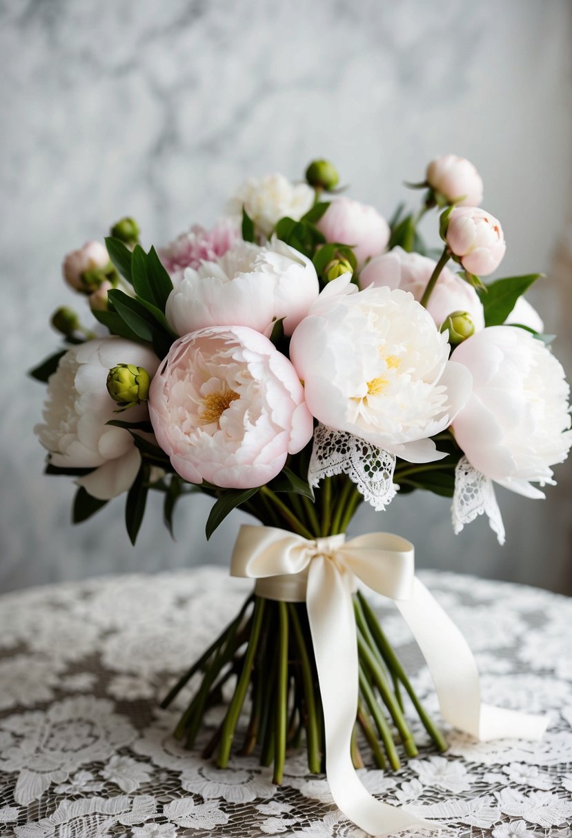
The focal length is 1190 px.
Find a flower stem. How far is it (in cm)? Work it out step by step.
Pixel: (281, 698)
Endpoints: (277, 783), (284, 602)
Span in pixels = sqrt((284 - 277)^2 + (783 - 602)^2) = 181 px
Physical span ≈ 13.1 cm
Depth = focal length * physical span / span in pixels = 1190 * 13.1 / 181 = 86.1 cm
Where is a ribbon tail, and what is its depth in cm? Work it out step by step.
Pixel: (460, 675)
Endpoints: (407, 601), (506, 737)
Span in pixels = sqrt((506 - 407)^2 + (737 - 601)^2) = 168 px
Physical span ≈ 12.5 cm
Depth = focal length * physical span / span in pixels = 1190 * 12.5 / 168 = 88.5 cm
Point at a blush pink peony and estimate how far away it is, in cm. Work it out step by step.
Pixel: (379, 369)
Endpoints: (315, 303), (443, 456)
Span in pixels = sqrt((443 - 315)^2 + (456 - 303)^2) = 199 px
Physical span ≈ 12.4 cm
Depth = focal length * physical span / span in pixels = 1190 * 12.4 / 199 = 74.2 cm
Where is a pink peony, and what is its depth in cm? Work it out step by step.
Pixel: (228, 408)
Endpoints: (181, 338), (272, 477)
Span in pixels = sqrt((272 - 181)^2 + (477 - 338)^2) = 166 px
Physical span ≈ 10.3 cm
Depth = focal length * physical span / span in pixels = 1190 * 10.3 / 166 = 73.8 cm
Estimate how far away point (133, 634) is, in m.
1.131
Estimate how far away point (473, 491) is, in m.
0.798
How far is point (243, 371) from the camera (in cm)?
73.2
